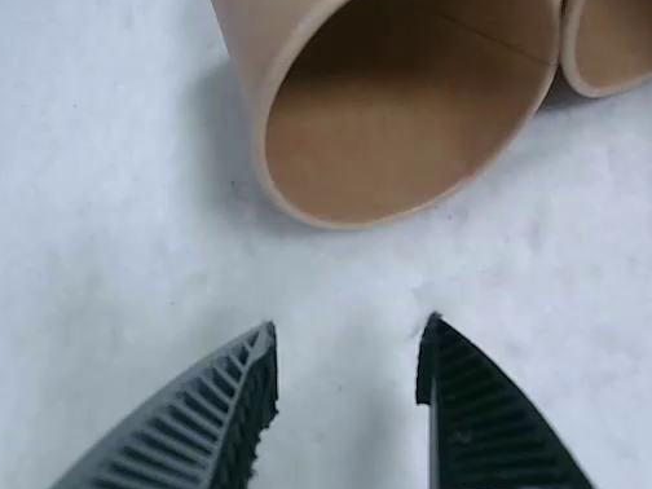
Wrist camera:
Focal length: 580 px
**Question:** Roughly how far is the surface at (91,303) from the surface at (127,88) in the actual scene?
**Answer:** ~7.6 cm

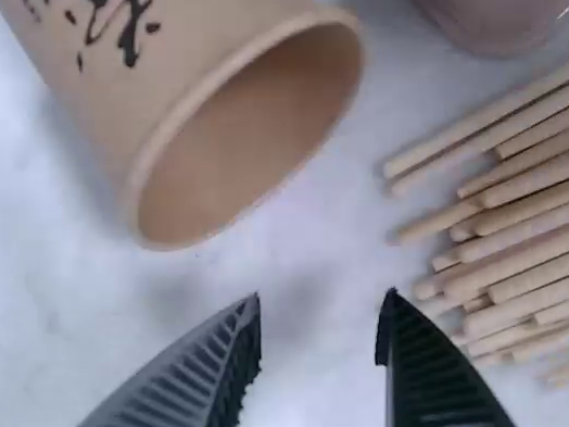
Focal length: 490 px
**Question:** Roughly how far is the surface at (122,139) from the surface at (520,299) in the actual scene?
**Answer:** ~11.5 cm

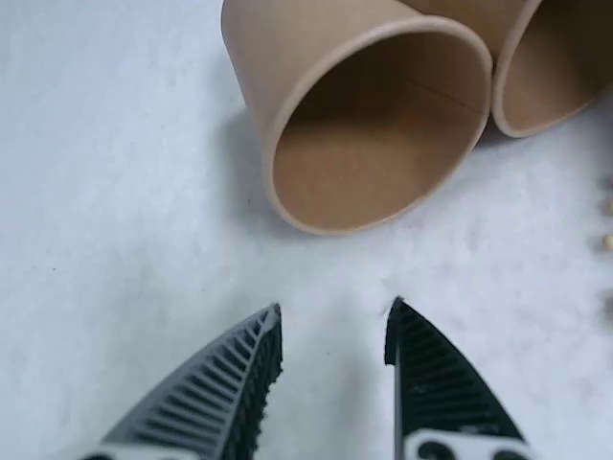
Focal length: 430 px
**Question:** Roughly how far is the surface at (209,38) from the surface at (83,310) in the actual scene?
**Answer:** ~14.1 cm

